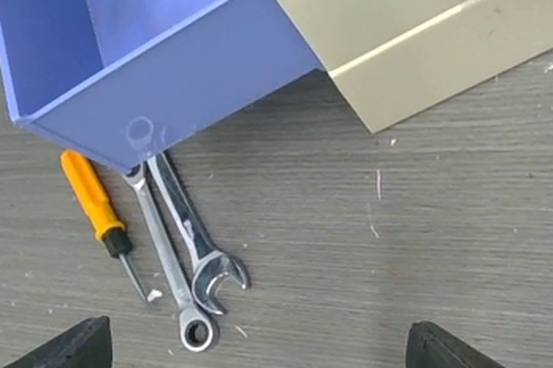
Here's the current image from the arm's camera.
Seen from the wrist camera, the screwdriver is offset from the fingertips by 0.096 metres left.
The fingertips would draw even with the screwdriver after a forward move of 0.184 metres.
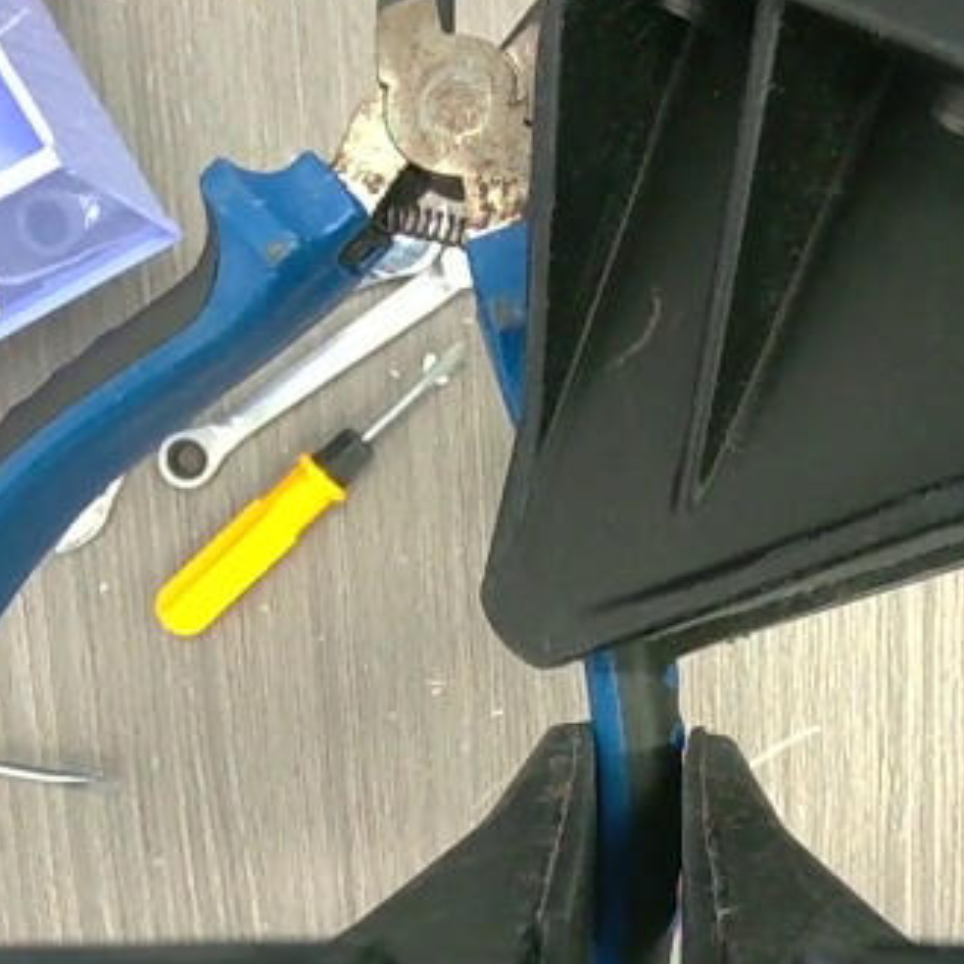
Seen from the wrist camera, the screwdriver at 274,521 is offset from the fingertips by 0.117 metres left.
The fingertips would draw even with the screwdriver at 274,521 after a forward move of 0.177 metres.
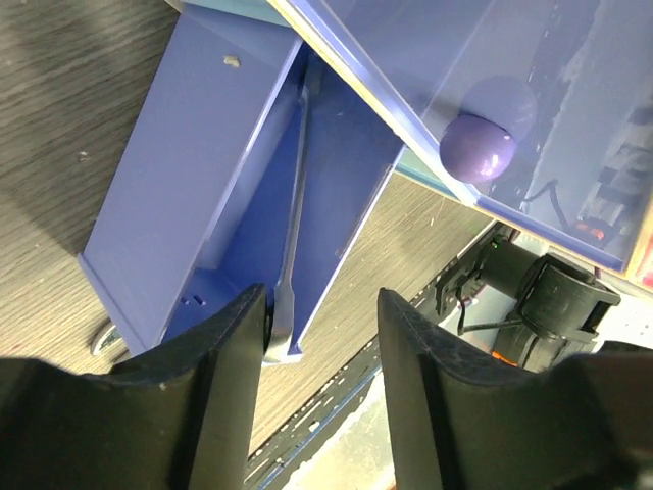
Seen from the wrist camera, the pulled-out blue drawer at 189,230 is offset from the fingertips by 0.041 metres left.
